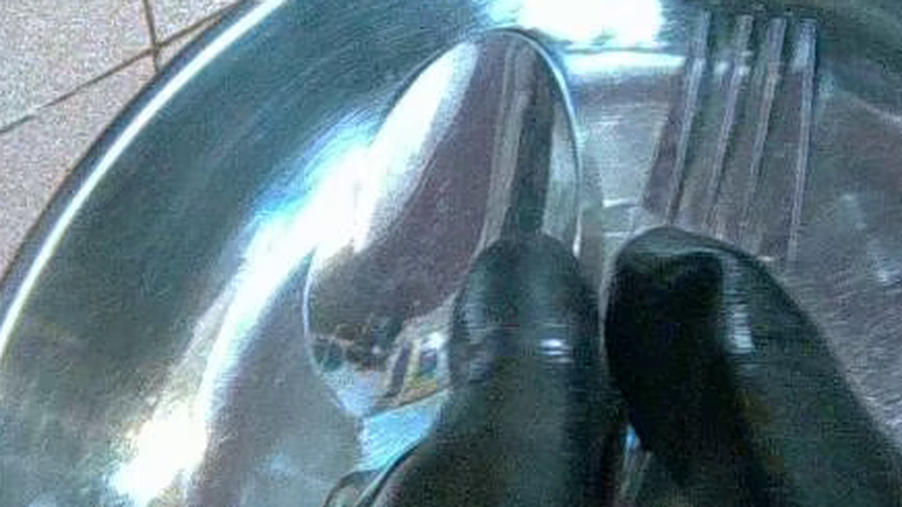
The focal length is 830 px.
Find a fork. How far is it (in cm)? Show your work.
Pixel: (727, 174)
Opposite edges: (668, 112), (808, 151)
Size in the image = √((808 − 668)² + (151 − 112)²) = 145 px
Actual size ≈ 2.2 cm
Depth = focal length × actual size / size in the image = 830 × 2.2 / 145 = 12.6 cm
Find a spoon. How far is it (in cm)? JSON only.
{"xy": [470, 164], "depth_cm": 13.0}
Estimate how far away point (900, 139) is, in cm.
12.3
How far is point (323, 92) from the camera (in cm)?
14.1
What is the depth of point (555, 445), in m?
0.06
